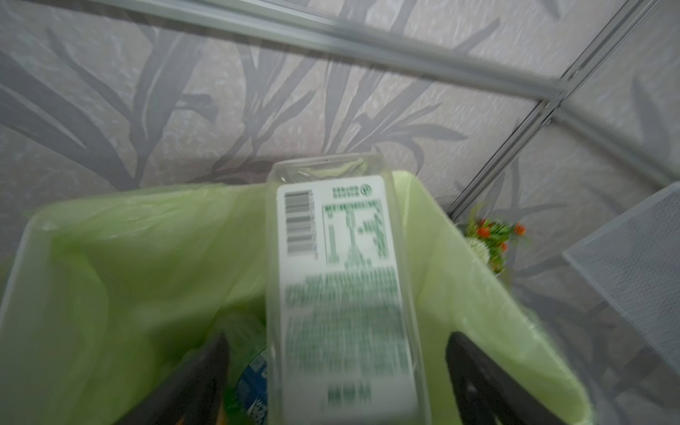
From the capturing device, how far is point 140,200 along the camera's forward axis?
154mm

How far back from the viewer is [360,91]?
0.385 meters

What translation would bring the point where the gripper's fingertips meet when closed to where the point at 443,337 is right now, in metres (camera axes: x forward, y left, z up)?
(0.132, -0.101, -0.061)

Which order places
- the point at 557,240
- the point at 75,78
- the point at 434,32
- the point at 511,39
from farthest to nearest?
the point at 557,240 > the point at 511,39 > the point at 434,32 > the point at 75,78

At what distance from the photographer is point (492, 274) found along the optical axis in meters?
0.195

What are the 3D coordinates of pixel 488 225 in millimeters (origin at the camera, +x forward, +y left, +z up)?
(502, -315, -27)

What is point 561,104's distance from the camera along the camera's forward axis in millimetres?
521

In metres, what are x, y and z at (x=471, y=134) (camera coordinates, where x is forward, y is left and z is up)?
(0.561, -0.314, 0.170)

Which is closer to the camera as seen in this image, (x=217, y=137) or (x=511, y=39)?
(x=217, y=137)

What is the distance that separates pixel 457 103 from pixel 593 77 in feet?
0.949

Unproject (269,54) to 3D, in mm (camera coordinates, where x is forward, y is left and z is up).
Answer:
(303, 88, 187)

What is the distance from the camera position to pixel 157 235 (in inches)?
6.88

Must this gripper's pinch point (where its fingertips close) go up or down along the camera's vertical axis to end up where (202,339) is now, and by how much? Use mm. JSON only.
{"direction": "down", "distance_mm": 104}

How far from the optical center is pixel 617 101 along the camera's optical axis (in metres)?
0.462

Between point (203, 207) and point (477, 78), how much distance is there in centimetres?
47.4

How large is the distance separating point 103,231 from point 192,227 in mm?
49

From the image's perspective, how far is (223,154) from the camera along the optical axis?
381 millimetres

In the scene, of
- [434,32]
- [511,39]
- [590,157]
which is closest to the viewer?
[434,32]

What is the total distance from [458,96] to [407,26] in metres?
0.189

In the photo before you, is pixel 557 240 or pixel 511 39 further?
pixel 557 240

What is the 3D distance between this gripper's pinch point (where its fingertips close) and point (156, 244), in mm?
164

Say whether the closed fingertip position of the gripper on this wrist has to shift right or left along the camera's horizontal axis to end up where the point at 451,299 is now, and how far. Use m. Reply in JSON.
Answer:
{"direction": "right", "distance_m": 0.102}

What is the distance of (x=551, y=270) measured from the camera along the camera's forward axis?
1.909 ft

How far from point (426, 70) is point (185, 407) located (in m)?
0.424

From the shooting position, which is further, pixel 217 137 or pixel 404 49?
pixel 217 137

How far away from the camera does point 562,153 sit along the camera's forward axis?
1.784 ft

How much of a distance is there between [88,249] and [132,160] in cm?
24.3
